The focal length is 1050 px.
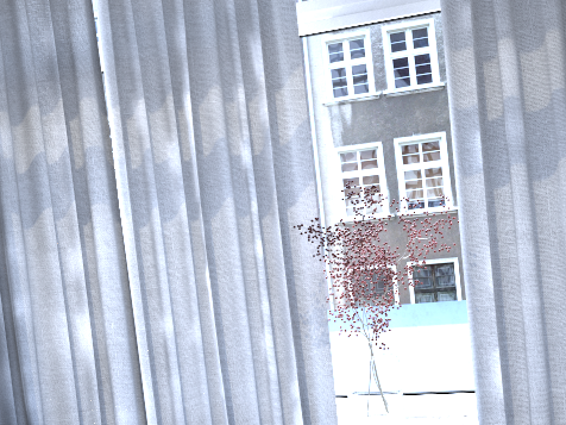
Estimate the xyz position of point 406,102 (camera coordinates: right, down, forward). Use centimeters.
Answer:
(40, -36, 354)

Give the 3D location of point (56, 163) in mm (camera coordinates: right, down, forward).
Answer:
(-764, -164, 3544)

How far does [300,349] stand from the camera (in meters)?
3.24

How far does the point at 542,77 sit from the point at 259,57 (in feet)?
2.80

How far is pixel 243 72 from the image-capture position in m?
3.25

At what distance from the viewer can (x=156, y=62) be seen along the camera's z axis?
3373 millimetres

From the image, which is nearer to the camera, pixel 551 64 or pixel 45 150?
pixel 551 64

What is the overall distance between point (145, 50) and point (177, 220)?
0.54 meters

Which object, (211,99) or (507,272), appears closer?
(507,272)

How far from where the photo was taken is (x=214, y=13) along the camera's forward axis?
3.32 metres

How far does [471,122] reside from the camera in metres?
3.07

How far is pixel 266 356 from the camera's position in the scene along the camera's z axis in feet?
10.8

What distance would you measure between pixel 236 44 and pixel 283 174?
0.43m

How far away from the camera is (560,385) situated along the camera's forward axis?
9.80 feet

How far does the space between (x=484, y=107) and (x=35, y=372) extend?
1.78m

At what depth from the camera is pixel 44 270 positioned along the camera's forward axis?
359 cm

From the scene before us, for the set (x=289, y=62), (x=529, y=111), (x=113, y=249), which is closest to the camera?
(x=529, y=111)

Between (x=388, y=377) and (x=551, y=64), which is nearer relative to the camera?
(x=551, y=64)

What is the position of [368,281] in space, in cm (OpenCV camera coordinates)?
(29, 24, 360)

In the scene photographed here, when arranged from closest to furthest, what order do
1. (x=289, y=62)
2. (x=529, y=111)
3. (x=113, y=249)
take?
1. (x=529, y=111)
2. (x=289, y=62)
3. (x=113, y=249)

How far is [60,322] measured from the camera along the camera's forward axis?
360cm

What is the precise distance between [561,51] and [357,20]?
0.78 metres

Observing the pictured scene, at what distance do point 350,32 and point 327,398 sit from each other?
1.22 meters
